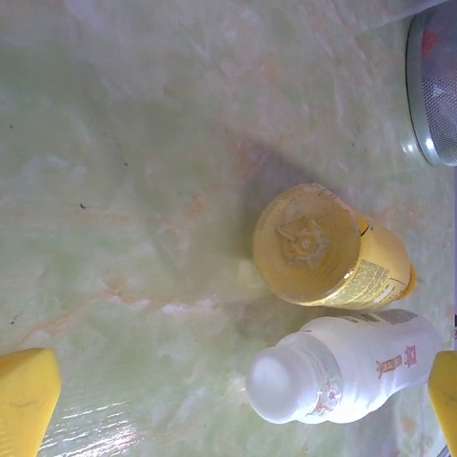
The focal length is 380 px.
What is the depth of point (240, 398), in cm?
23.5
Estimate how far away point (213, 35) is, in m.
0.222
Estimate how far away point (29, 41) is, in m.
0.148
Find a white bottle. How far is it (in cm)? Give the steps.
Position in the image: (353, 371)
Edge pixels: (338, 317), (350, 422)
Span in pixels = √((350 − 338)² + (422 − 317)²) = 106 px
True span ≈ 6.4 cm
Depth = focal length × true span / span in pixels = 380 × 6.4 / 106 = 22.9 cm
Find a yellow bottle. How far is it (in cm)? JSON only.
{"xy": [329, 247], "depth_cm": 19.5}
